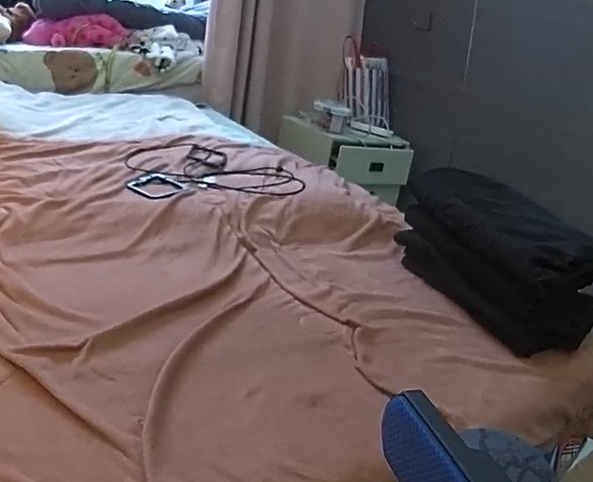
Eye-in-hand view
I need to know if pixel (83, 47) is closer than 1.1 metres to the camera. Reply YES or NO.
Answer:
NO.
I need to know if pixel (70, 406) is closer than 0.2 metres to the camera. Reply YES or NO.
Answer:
NO.
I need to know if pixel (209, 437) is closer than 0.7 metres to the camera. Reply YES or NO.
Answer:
YES.
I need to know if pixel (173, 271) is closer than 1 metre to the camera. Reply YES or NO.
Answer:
YES.
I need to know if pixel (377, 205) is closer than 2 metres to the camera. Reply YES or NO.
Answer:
YES.
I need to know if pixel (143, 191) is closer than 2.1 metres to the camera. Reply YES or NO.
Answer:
YES.
